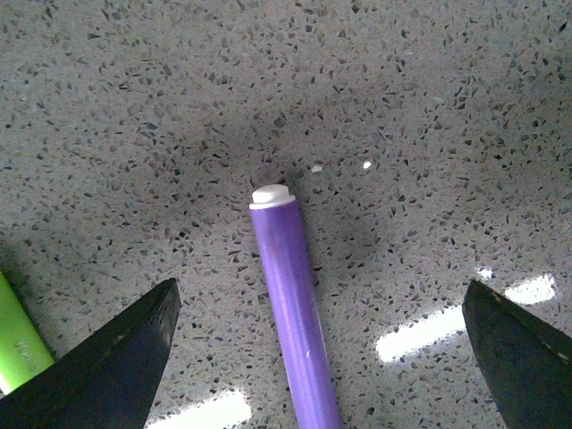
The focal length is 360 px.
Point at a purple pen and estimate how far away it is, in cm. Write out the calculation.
Position in the image: (293, 304)
Edges: (274, 313), (316, 304)
Span in the image = √((316 − 274)² + (313 − 304)²) = 43 px
True span ≈ 1.5 cm
Distance from the camera = focal length × true span ÷ span in the image = 360 × 1.5 ÷ 43 = 12.6 cm
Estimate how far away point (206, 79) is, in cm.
11.8
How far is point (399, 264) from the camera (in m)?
0.131
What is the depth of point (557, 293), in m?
0.135
